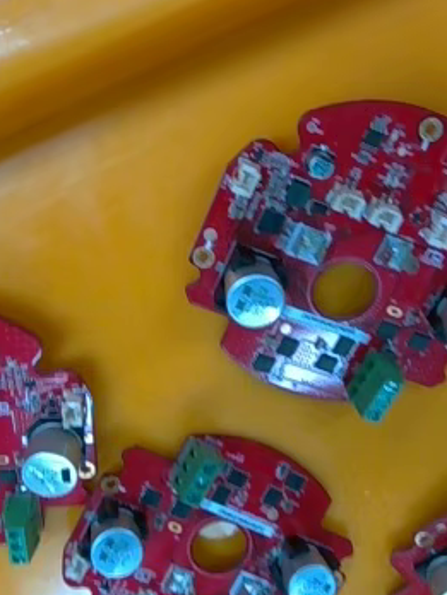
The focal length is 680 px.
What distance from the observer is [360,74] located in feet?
0.61

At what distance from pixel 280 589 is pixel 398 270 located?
11.1cm

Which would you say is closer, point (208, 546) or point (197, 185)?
point (197, 185)

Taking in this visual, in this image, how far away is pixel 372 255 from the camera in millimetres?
192

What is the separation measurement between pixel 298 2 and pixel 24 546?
172mm

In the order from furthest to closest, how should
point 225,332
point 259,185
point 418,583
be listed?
point 418,583, point 225,332, point 259,185

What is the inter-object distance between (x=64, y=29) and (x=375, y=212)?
0.315ft

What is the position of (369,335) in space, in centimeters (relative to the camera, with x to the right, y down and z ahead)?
(4.3, 1.2, 20.4)

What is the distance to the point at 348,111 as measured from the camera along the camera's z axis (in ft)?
0.58

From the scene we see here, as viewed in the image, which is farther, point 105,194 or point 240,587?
point 240,587

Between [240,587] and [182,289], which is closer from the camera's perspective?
[182,289]

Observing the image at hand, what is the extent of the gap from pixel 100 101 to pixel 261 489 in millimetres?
129

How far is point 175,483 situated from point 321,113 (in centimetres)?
11.6

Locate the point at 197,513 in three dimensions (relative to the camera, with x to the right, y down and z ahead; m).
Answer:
(-0.008, 0.070, 0.215)

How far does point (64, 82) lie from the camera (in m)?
0.14

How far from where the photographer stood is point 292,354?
0.670 feet

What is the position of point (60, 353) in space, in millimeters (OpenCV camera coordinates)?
(-49, 17, 200)

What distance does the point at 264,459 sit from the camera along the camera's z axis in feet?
0.71

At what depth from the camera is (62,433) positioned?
19.1 cm

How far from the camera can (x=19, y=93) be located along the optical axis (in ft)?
0.42

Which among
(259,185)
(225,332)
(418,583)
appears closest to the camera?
(259,185)

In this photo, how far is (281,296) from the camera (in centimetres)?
17.9

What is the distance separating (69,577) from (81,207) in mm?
114
